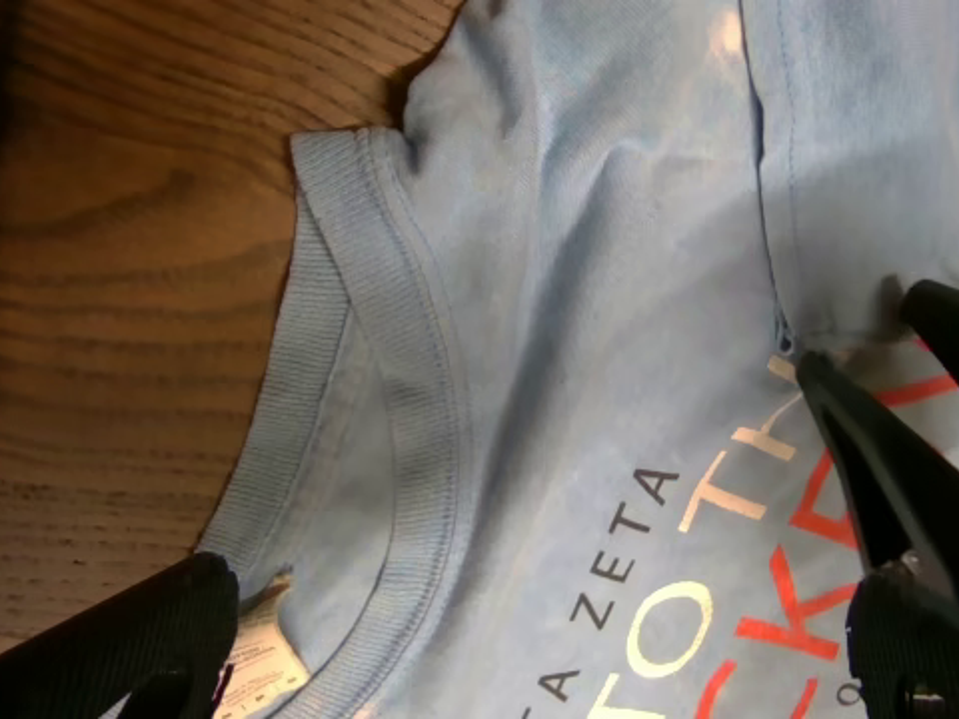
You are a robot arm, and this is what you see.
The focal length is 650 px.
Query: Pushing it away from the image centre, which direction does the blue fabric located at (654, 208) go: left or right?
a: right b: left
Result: a
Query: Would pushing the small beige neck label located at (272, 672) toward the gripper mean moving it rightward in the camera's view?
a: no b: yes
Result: b
